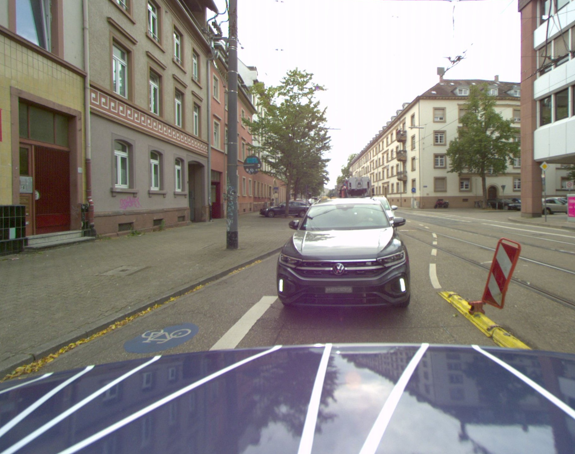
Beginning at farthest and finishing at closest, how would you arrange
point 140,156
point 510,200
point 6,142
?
point 510,200, point 140,156, point 6,142

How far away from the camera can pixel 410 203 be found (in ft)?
135

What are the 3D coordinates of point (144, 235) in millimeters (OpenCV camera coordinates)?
(-5444, 255, 12248)

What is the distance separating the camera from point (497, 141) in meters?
29.0

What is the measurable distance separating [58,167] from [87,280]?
4534 millimetres

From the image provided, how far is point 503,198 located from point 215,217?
104 feet

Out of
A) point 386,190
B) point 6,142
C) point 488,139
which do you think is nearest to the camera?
point 6,142

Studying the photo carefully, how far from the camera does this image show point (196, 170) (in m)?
19.0

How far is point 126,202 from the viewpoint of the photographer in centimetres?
1158

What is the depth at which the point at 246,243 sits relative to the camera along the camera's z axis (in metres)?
10.9

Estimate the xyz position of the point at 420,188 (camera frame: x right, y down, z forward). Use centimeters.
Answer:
(1833, -533, 3646)

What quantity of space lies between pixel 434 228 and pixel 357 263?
41.2ft

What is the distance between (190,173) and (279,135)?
736 centimetres

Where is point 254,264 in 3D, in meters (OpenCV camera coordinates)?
(-0.77, 0.94, 7.73)

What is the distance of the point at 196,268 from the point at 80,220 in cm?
464

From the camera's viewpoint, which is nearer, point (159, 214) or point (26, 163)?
point (26, 163)

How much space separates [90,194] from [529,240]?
1513cm

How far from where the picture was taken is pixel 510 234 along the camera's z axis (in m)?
11.2

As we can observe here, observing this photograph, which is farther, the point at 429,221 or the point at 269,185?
the point at 269,185

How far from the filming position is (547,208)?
20331mm

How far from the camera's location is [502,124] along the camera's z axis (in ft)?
89.3

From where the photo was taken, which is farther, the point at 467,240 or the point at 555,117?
the point at 555,117

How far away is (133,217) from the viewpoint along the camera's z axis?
1192 cm
